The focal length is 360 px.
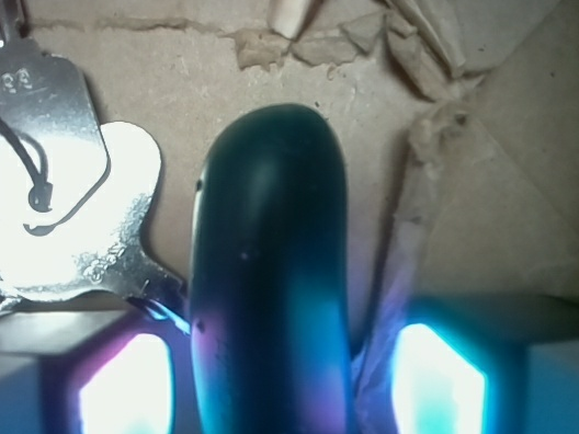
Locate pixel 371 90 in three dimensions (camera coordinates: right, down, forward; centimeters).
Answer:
(1.4, -2.1, 6.1)

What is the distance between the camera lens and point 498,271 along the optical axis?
0.065m

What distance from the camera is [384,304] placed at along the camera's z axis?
63 millimetres

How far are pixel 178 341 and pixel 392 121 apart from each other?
58 millimetres

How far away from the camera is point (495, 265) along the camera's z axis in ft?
0.212

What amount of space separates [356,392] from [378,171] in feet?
0.138

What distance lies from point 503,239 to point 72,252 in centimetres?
7.5

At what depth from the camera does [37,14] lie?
5.7 cm

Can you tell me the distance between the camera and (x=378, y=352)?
0.067 meters

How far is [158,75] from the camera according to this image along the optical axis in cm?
6.0

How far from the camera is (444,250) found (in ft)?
0.209

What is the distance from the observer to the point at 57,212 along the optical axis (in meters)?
0.058

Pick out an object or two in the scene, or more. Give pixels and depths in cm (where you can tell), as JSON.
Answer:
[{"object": "keys", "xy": [35, 202], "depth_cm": 5.7}, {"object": "plastic pickle", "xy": [273, 300]}]

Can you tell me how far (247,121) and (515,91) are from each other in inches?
1.83

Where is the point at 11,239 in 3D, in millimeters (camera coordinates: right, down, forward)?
(-48, 4, 57)
